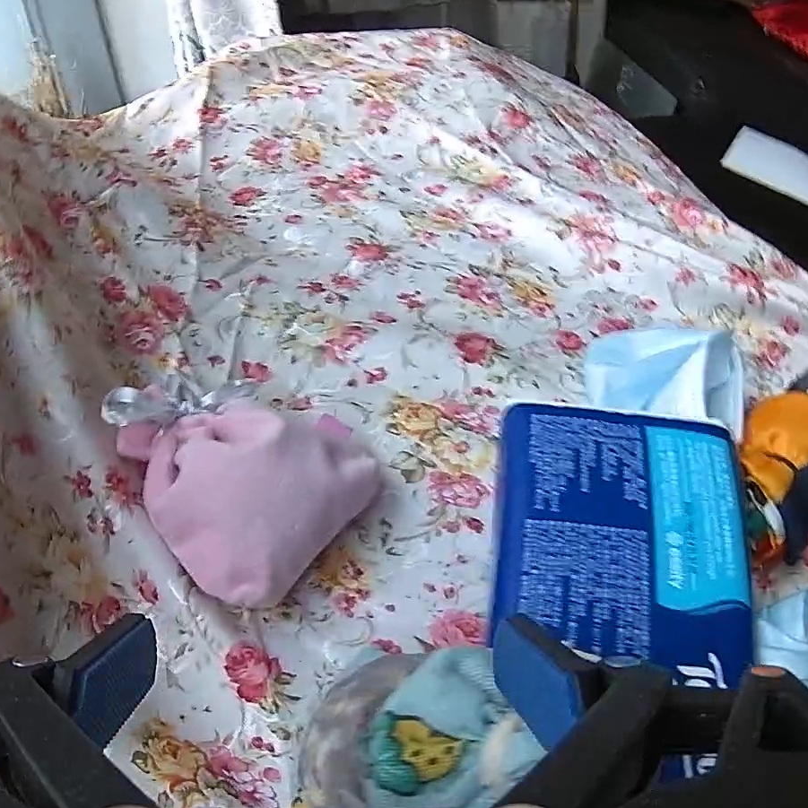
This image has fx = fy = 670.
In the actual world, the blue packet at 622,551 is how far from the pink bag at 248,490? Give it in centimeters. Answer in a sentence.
The straight-line distance between the blue packet at 622,551 and the pink bag at 248,490 is 13.2 cm.

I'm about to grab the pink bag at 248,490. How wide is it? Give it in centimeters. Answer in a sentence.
Measured across, the pink bag at 248,490 comes to 7.3 cm.

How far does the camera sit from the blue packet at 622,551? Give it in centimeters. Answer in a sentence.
The blue packet at 622,551 is at a depth of 19.7 cm.

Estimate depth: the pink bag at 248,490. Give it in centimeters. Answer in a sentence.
The pink bag at 248,490 lies at roughly 24.3 cm from the camera.

